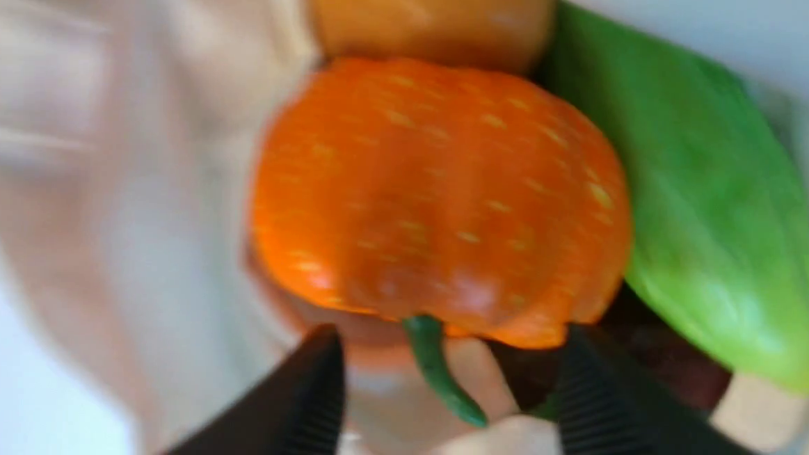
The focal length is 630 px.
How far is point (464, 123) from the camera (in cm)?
13.4
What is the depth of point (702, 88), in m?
0.147
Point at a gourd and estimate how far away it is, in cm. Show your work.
Pixel: (700, 232)
Edge pixels: (633, 220), (787, 153)
Apparent size = sqrt((787 - 633)**2 + (220 - 153)**2) = 168 px
Real size ~ 4.0 cm
Distance from the camera = focal length * real size / apparent size = 630 * 4.0 / 168 = 15.0 cm
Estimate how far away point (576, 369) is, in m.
0.104
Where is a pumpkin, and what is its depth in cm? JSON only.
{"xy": [435, 198], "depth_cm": 12.9}
